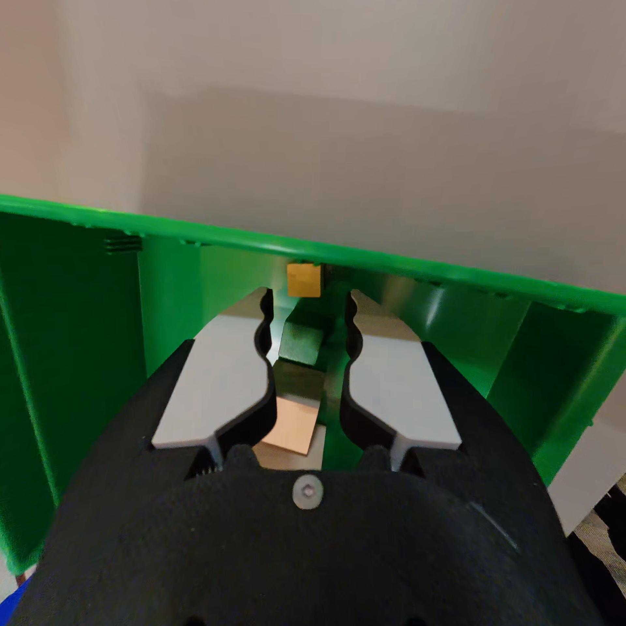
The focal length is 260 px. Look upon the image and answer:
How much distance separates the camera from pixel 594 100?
0.13 metres

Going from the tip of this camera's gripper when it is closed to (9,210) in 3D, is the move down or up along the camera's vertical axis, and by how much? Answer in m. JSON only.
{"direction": "up", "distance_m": 0.021}

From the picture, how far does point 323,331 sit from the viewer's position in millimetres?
163

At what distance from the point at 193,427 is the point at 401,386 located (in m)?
0.06

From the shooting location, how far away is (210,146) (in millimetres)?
160

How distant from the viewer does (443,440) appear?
62 millimetres

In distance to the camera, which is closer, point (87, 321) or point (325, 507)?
point (325, 507)

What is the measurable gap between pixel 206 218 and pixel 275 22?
10.9 cm

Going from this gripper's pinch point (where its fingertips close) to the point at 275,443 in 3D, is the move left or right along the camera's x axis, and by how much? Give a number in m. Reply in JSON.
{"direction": "left", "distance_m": 0.024}

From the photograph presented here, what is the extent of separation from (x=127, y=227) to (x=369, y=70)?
0.478 ft

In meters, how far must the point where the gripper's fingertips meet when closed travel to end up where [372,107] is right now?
0.11

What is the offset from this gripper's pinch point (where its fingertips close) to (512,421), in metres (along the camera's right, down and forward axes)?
(0.123, 0.077, 0.017)

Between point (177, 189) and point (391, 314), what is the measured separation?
0.16m

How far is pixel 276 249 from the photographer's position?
73 mm

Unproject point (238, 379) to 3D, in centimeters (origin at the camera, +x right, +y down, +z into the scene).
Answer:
(-2.2, 2.0, 7.8)

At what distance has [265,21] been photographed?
5.39 inches

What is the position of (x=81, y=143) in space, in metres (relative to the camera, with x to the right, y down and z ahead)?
(-0.150, -0.109, 0.170)

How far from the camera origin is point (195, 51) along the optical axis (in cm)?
14.5

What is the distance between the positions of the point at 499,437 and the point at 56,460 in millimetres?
232

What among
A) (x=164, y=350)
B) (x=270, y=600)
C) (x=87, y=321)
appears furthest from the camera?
(x=164, y=350)

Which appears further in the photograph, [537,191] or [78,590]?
[537,191]

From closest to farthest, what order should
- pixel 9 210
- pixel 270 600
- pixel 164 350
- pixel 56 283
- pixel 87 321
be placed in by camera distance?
1. pixel 270 600
2. pixel 9 210
3. pixel 56 283
4. pixel 87 321
5. pixel 164 350

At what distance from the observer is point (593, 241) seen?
0.487 ft

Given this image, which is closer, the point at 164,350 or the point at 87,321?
the point at 87,321

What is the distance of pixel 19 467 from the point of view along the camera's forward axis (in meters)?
0.14

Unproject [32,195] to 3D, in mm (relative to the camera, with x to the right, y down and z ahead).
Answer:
(-198, -83, 186)

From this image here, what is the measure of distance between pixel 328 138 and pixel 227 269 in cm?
10.3
